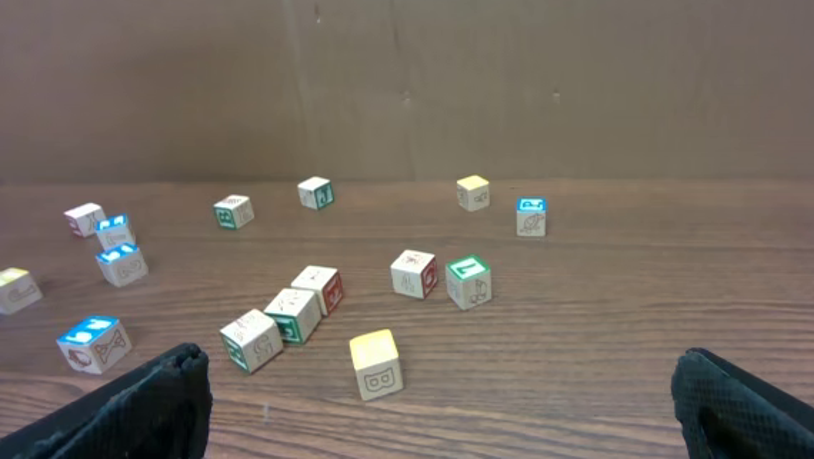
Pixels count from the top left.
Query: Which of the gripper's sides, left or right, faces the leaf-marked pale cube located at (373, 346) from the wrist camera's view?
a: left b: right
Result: a
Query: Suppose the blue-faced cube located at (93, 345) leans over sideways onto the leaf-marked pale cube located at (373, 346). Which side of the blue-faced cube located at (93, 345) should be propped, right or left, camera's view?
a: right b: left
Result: a
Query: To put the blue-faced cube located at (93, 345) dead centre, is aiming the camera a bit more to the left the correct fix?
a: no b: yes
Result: b
